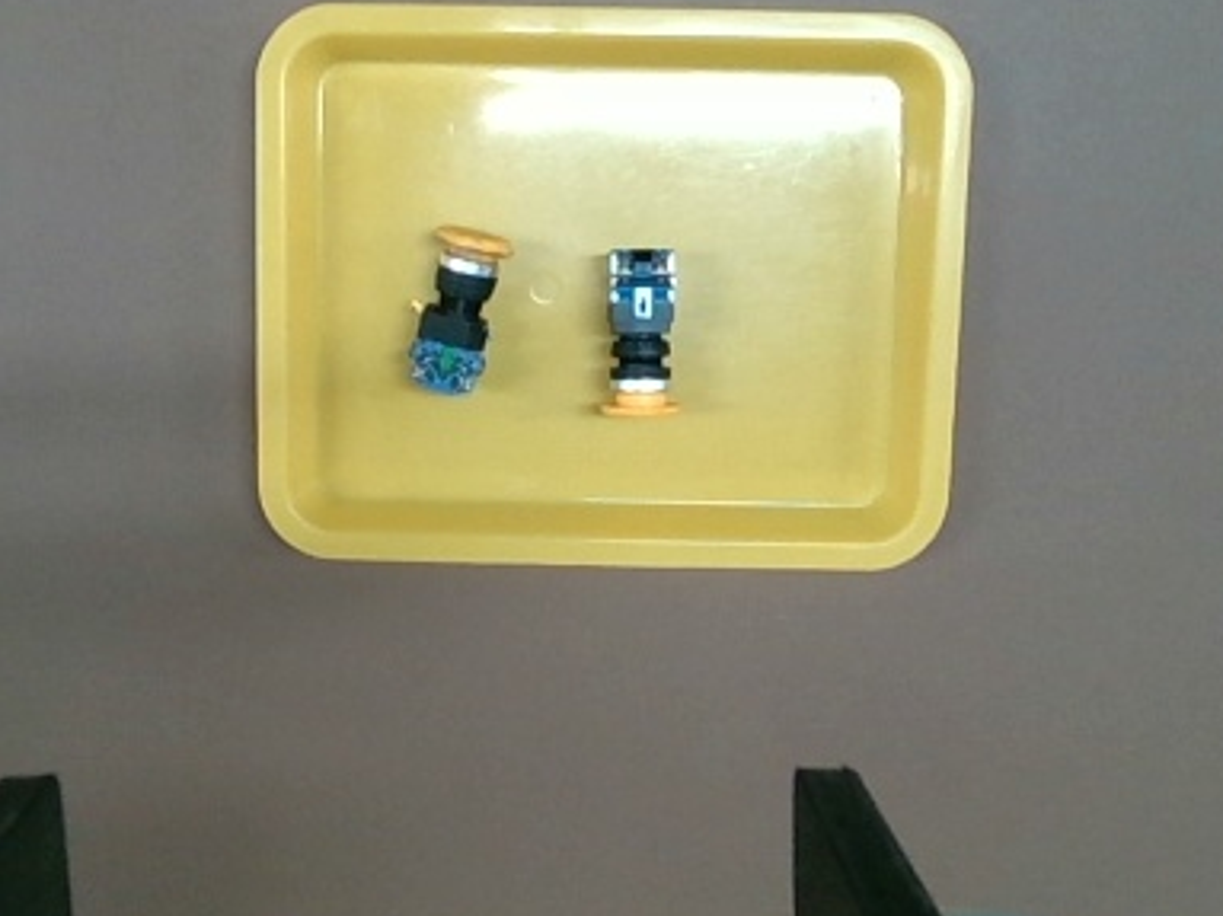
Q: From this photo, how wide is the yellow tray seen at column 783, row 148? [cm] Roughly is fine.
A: Best guess: 33 cm.
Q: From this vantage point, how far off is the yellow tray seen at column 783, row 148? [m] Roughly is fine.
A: It's 0.60 m away.
